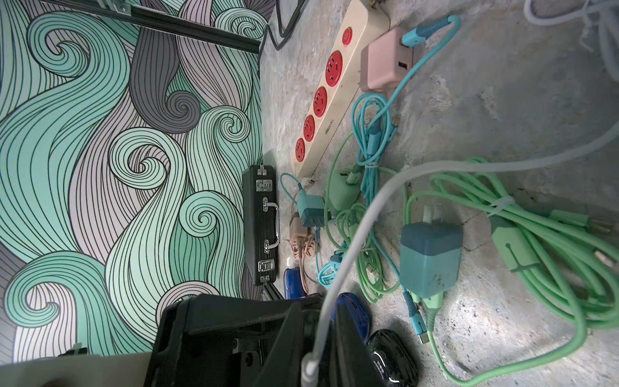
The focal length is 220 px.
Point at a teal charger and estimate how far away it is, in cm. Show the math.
Pixel: (430, 258)
Edges: (400, 256), (459, 262)
Size in the image = √((459 - 400)² + (262 - 256)²) = 59 px
Real size ≈ 4.2 cm
Depth = focal length · real size / size in the image = 220 · 4.2 / 59 = 15.7 cm
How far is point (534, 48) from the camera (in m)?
0.127
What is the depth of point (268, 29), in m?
0.609
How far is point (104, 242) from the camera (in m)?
0.591
